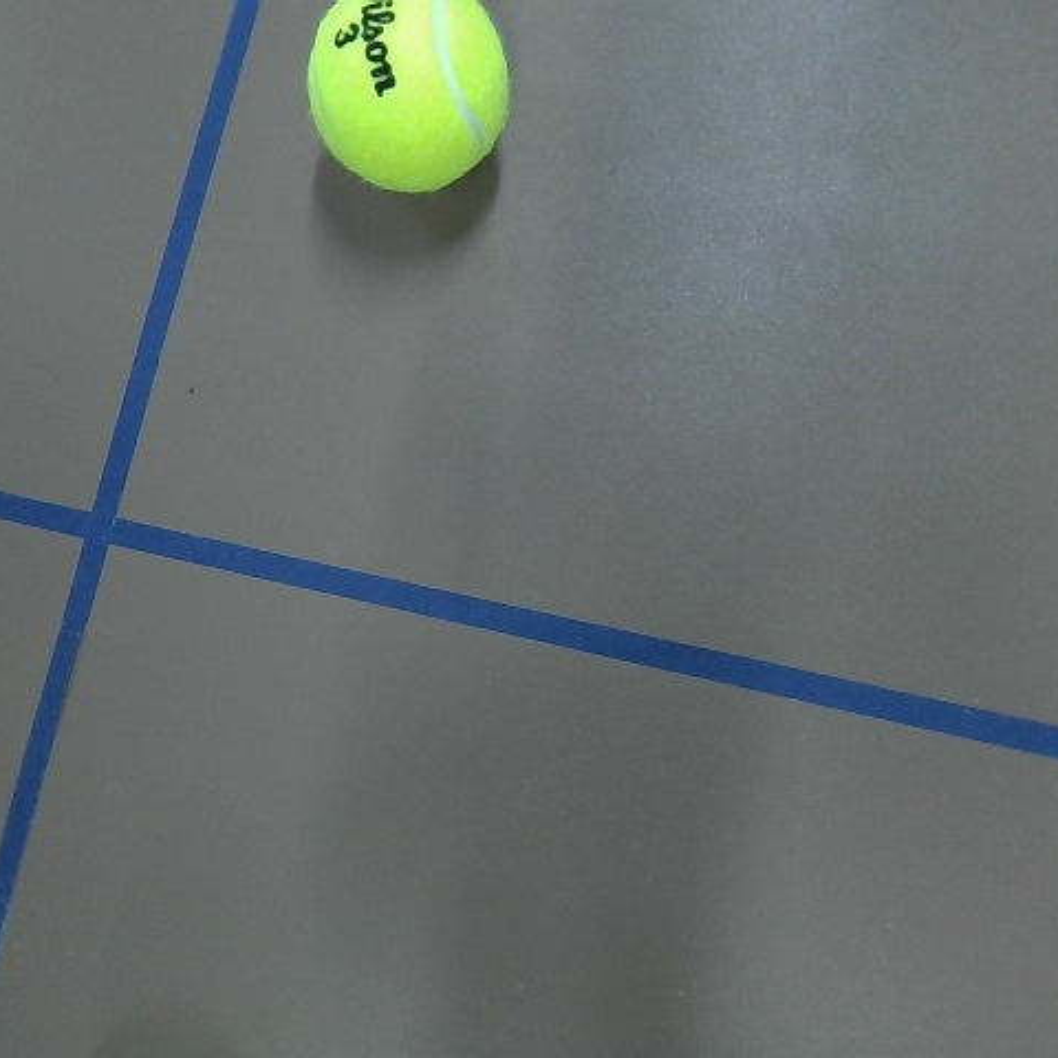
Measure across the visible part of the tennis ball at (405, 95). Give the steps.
True span: about 6.5 cm
Edge pixels: (309, 95), (508, 95)
Span in the image = 508 - 309 = 199 px
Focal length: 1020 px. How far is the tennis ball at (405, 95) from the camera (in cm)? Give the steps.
Depth = focal length * true span / span in the image = 1020 * 6.5 / 199 = 33.3 cm
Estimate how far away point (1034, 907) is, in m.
0.319
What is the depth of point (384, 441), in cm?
36.8
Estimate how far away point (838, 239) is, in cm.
35.6
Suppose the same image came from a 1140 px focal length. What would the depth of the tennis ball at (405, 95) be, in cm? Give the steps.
Depth = focal length * true span / span in the image = 1140 * 6.5 / 199 = 37.2 cm
